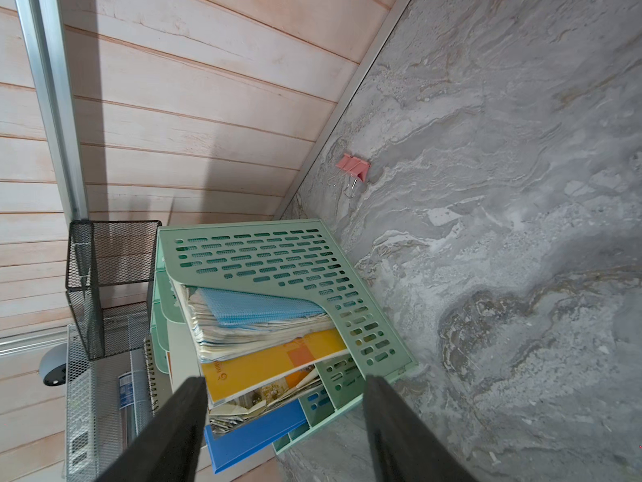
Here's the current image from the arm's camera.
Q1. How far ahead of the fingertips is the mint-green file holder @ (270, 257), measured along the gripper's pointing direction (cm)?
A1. approximately 27 cm

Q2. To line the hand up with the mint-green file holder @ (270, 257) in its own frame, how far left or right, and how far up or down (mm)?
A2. 26 mm to the left, 108 mm down

